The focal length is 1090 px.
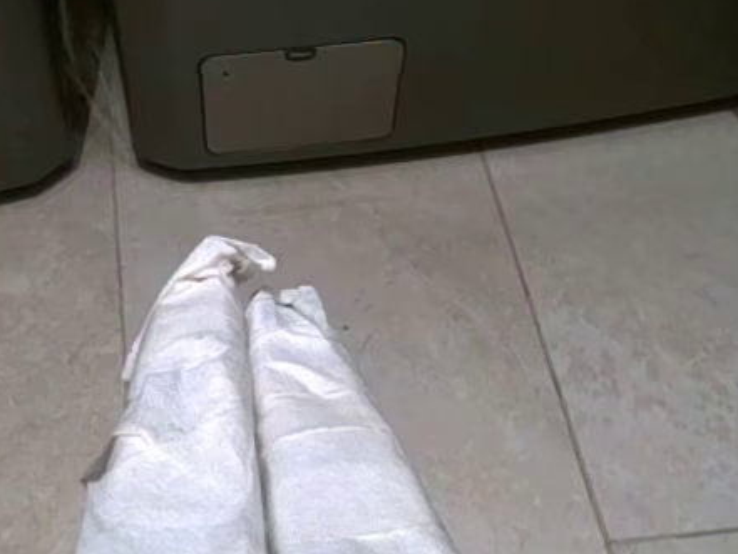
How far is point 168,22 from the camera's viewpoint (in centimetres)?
84.2

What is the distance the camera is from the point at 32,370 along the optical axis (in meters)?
0.858

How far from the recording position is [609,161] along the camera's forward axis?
1.043 m

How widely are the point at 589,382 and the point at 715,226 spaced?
7.97 inches

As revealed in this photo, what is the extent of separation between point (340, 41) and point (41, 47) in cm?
24.3

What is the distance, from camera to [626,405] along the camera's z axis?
2.904 ft

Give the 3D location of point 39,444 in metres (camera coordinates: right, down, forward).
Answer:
(-0.260, 0.131, 0.818)

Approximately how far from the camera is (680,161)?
3.438ft

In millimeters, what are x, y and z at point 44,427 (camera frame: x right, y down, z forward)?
(-259, 118, 827)

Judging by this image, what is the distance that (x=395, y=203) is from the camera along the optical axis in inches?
39.24

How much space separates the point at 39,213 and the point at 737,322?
596 mm

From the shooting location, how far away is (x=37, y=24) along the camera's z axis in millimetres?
853

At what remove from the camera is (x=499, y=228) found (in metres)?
0.986

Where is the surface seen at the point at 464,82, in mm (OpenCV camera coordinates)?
(73, -162, 960)

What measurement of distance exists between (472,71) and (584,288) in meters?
0.203

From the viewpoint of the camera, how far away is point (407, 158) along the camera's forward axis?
1.029 meters

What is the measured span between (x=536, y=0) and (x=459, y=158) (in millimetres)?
170
